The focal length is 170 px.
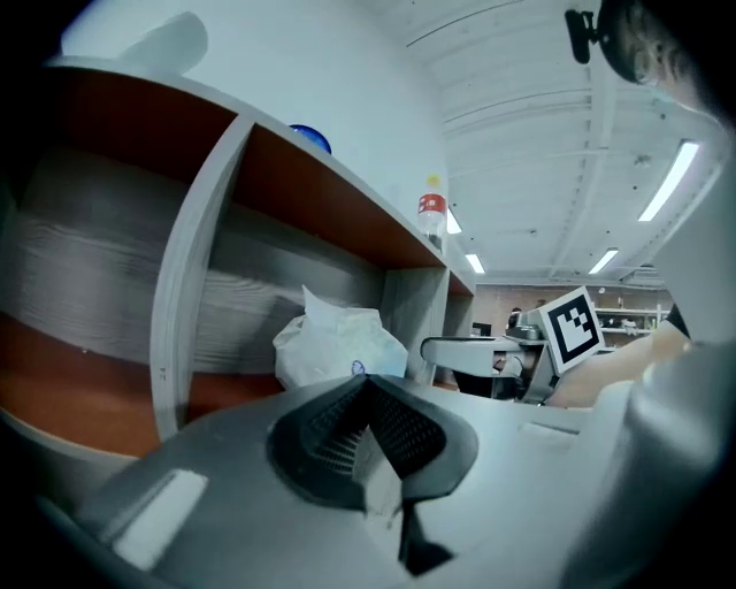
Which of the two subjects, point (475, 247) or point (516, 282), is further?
point (516, 282)

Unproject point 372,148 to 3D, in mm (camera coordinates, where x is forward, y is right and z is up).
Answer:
(326, 8, 322)

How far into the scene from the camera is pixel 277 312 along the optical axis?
21.3cm

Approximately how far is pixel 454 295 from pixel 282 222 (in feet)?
1.580

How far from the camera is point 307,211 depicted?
0.580ft

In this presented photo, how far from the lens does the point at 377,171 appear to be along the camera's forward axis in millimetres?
343

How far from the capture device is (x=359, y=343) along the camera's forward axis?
0.172m

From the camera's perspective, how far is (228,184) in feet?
0.317

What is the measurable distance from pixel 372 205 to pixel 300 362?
16.0 cm

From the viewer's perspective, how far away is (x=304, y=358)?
146mm

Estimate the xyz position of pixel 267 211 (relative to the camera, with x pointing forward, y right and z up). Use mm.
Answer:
(183, -123, 99)

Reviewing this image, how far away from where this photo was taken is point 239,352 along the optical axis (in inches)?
6.97

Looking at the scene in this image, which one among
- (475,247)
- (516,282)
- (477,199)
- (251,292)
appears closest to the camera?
(251,292)

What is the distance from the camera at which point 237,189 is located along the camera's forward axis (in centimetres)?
13.8

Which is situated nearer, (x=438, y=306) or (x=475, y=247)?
(x=438, y=306)

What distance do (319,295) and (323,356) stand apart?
0.432 feet

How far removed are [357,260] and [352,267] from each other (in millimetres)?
17

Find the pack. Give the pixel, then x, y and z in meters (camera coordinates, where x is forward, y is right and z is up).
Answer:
[337,345], at (0.150, -0.028, -0.048)
